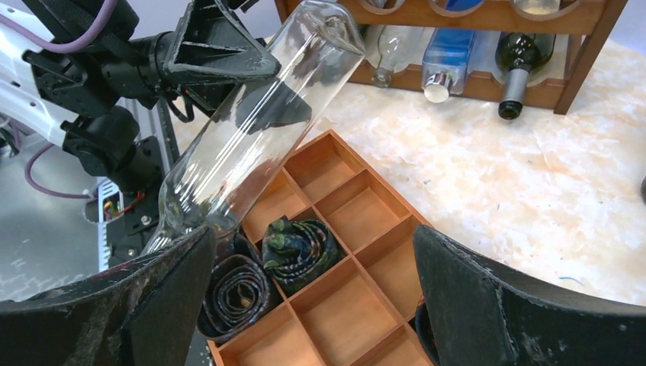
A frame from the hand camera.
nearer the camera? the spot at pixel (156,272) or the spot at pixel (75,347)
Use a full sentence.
Weighing the spot at pixel (156,272) against the spot at pixel (75,347) for camera distance, the nearer is the spot at pixel (75,347).

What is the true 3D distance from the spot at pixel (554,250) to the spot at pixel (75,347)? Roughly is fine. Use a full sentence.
Measured in 3D, the distance from the spot at pixel (554,250) to the spot at pixel (75,347) is 43 cm.

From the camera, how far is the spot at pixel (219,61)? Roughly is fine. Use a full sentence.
Measured from the camera, the spot at pixel (219,61) is 25 cm away.

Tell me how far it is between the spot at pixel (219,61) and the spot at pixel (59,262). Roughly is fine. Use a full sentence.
The direct distance between the spot at pixel (219,61) and the spot at pixel (59,262) works out to 45 cm.

